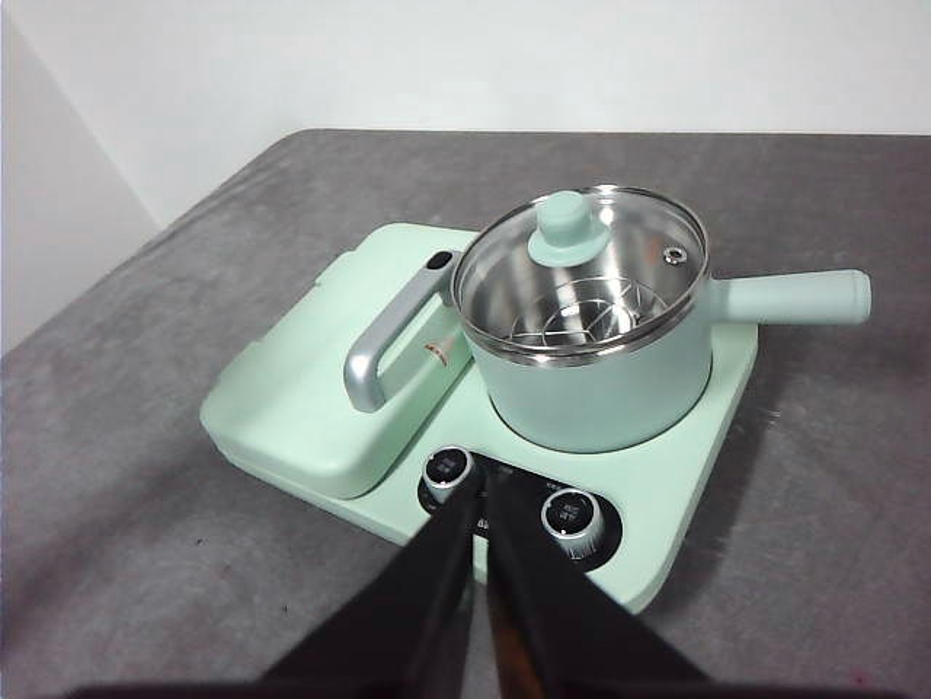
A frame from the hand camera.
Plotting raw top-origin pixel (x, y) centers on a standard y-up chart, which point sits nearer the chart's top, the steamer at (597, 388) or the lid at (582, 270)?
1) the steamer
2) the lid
1
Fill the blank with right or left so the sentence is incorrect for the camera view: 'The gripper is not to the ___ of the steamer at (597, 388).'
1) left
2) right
1
